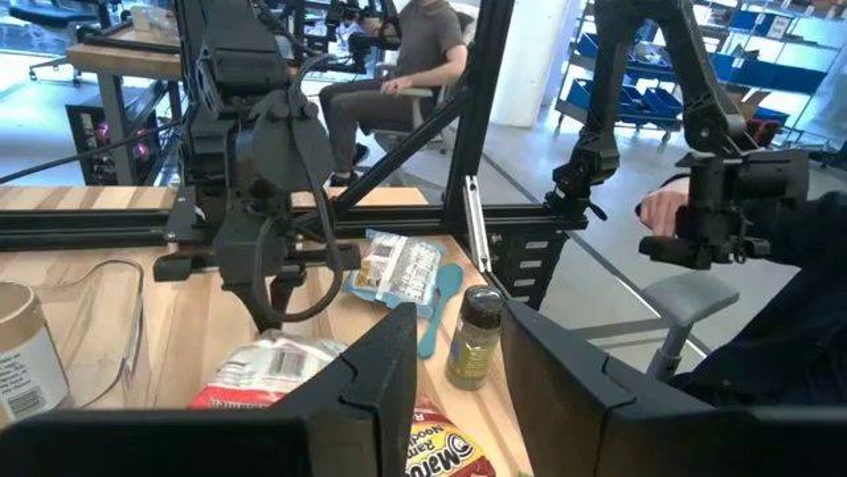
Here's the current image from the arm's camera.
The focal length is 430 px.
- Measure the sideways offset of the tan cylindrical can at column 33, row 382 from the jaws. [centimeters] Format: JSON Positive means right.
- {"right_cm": -30.4}
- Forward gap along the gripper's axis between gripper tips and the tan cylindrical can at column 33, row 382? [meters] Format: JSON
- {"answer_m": 0.164}
